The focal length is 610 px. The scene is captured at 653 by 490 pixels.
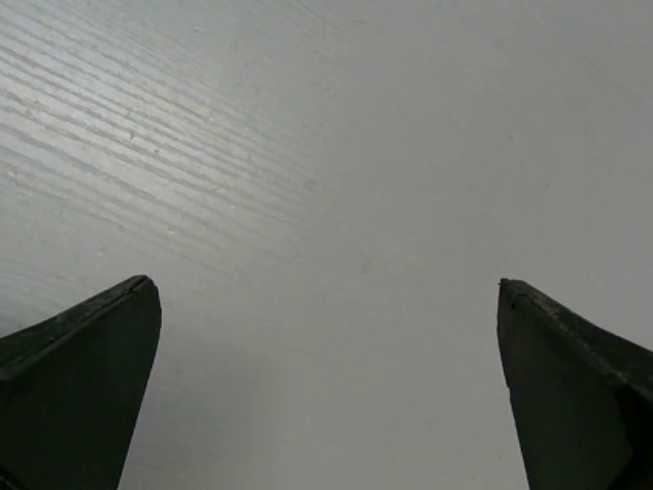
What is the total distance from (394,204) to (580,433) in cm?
21.1

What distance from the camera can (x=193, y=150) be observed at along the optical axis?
248mm

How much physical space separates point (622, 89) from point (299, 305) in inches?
10.91

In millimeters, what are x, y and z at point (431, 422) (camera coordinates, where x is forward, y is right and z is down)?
(317, 55, 91)

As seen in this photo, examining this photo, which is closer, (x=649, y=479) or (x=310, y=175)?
(x=649, y=479)

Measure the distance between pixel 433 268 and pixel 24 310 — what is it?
0.188 metres

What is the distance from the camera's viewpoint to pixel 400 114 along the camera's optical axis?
11.84 inches

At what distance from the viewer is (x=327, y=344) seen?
0.283 metres

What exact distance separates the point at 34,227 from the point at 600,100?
339mm

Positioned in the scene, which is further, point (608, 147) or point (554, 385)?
point (608, 147)

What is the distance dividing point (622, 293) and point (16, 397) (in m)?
0.396

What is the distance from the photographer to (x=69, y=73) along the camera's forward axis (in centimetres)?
22.2

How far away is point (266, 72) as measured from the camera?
263 millimetres

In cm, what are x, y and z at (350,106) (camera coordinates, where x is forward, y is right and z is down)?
(28.5, 1.2, -6.5)

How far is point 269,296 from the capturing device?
0.876ft

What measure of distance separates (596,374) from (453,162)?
0.242 meters

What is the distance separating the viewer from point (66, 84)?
0.728 feet

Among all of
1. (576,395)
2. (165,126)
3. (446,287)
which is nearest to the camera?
(576,395)

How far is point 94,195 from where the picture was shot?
0.229 meters

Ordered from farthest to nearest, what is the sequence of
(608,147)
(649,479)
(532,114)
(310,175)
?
(608,147) > (532,114) > (310,175) > (649,479)

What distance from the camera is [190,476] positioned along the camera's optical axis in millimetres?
251

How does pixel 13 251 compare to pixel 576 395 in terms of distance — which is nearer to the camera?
pixel 576 395

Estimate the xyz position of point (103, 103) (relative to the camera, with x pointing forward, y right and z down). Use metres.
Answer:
(0.229, -0.083, -0.053)
